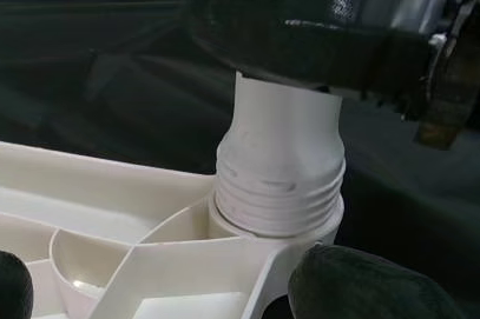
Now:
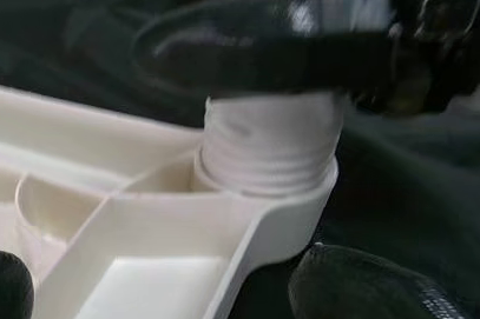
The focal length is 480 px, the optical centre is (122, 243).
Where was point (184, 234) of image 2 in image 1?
[205, 274]
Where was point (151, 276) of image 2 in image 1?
[177, 313]
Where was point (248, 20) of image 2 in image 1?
moved
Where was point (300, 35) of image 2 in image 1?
moved
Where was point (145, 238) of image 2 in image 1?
[170, 279]
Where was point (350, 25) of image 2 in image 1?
moved
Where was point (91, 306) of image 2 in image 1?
out of view
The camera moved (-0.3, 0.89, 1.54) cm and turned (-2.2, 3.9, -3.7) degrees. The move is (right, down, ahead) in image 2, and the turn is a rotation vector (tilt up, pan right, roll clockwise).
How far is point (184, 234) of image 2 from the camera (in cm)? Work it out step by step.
Same point in image 1: (205, 274)
Lens distortion: small
With the camera's turn undone = (205, 274) rotated by (2.2, -3.9, 3.7) degrees = (170, 260)
Shift in y = 260 - 234 = 26 px
Pixels from centre = 260 - 243 = 17 px
Depth = (focal length · move down - pixels from centre · move ahead) / shift = (480 · 0.89 - 17 · 1.54) / 26 = (427.2 - 26.18) / 26 = 401.02 / 26 = 15.4 cm
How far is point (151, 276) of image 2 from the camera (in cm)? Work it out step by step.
Same point in image 1: (177, 313)
Lens distortion: small
With the camera's turn undone = (177, 313) rotated by (2.2, -3.9, 3.7) degrees = (140, 296)
Shift in y = 296 - 276 = 20 px
Pixels from centre = 296 - 243 = 53 px
Depth = (focal length · move down - pixels from centre · move ahead) / shift = (480 · 0.89 - 53 · 1.54) / 20 = (427.2 - 81.62) / 20 = 345.58 / 20 = 17.3 cm
